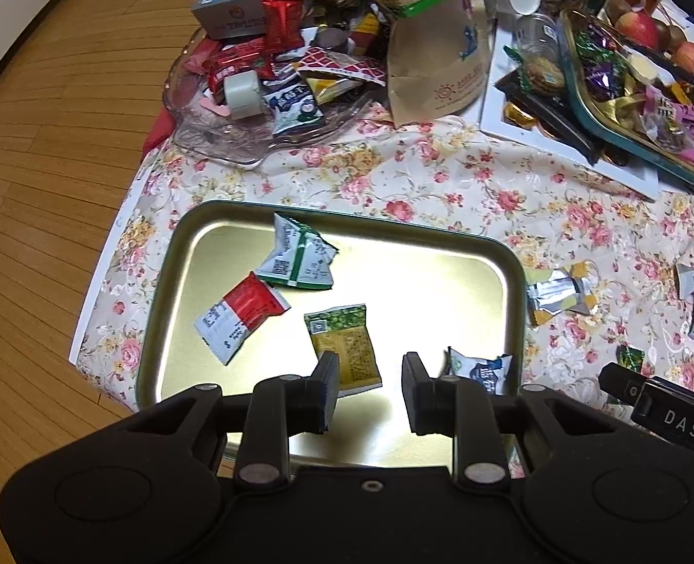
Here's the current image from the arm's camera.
how far away is the green-and-white packet at (298, 260) from the camera in this shot
Answer: About 301 millimeters
Which is farther from the spot the photo was taken from, the gold tray at (517, 296) or the flowered tablecloth at (420, 177)?
Answer: The flowered tablecloth
I'm trying to figure out if the surface at (682, 396) or the red-and-white packet at (241, 317) is closer to the camera. Which?
Answer: The surface at (682, 396)
So is the surface at (650, 236) further from the camera than 500 millimeters, would you say? Yes or no?
Answer: No
